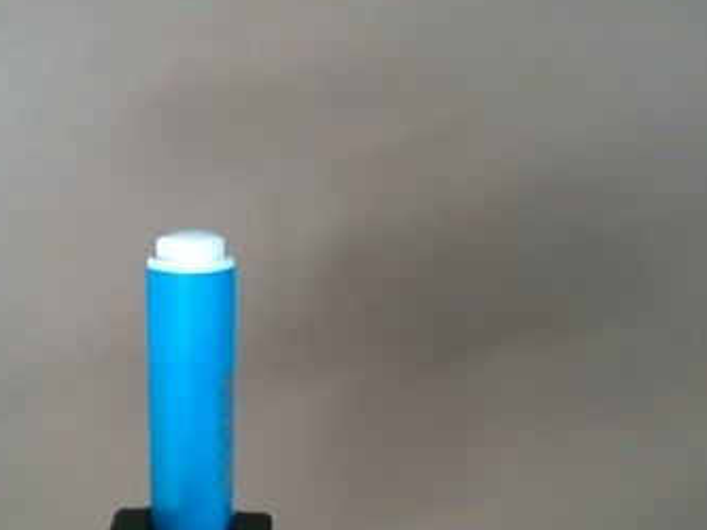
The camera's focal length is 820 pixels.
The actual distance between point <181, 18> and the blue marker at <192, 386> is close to 6.2 inches.
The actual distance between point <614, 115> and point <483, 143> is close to 1.8 inches.
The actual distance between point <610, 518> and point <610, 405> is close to 1.8 inches.
